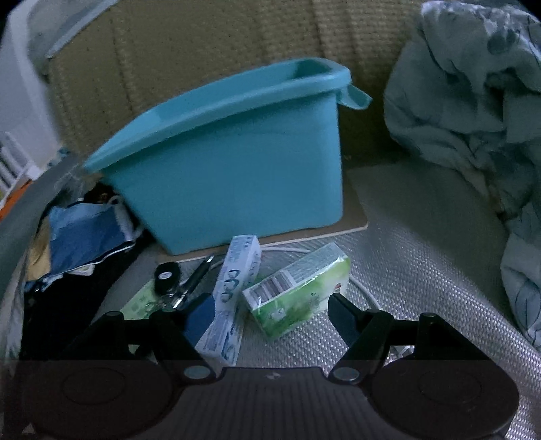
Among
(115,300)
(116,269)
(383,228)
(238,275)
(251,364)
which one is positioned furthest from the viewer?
(116,269)

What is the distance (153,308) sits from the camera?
0.231 meters

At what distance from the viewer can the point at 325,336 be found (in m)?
0.178

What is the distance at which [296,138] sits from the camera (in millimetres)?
183

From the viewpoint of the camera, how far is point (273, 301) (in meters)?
0.151

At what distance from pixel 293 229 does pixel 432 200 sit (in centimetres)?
16.0

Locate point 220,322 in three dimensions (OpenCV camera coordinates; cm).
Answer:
(-3.7, 6.0, 17.5)

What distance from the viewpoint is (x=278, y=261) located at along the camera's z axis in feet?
0.802

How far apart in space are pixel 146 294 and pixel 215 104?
20.5 cm

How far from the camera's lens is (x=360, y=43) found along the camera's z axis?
0.278 meters

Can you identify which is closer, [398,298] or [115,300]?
[398,298]

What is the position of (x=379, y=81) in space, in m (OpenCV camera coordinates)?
(0.167, -0.244, 0.306)

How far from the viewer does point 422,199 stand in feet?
0.798

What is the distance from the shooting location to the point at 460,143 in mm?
205

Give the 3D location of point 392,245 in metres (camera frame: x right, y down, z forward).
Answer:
(0.114, 0.005, 0.217)

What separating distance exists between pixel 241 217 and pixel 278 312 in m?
0.117

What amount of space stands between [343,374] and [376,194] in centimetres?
25.9

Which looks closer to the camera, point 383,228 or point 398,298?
point 398,298

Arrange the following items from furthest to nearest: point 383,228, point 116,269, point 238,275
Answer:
point 116,269, point 383,228, point 238,275

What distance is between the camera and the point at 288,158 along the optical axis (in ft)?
0.644

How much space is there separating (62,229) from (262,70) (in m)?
0.369

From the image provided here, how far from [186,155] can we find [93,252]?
218 millimetres

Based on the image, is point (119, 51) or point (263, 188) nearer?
point (263, 188)
